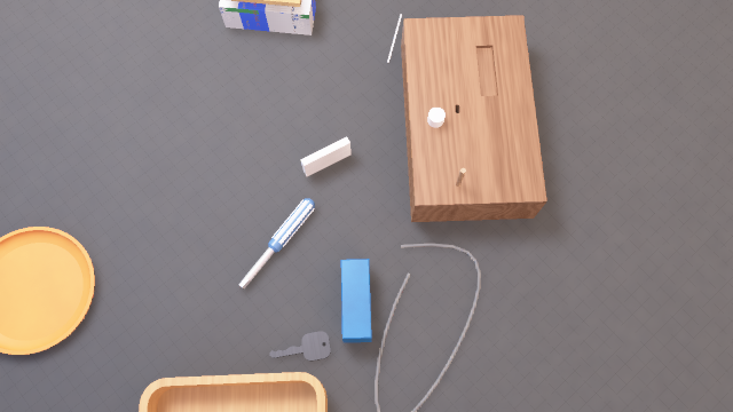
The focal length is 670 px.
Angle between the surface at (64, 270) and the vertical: 90 deg
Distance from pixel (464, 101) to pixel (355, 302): 0.241m
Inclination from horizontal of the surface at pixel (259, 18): 90 deg
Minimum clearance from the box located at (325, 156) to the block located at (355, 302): 0.110m
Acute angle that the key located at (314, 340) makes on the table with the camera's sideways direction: 10 deg
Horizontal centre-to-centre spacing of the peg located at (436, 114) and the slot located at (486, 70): 0.082m
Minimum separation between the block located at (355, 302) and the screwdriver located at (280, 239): 0.062m
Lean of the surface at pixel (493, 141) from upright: 90 deg
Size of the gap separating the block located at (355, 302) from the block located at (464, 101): 0.067m
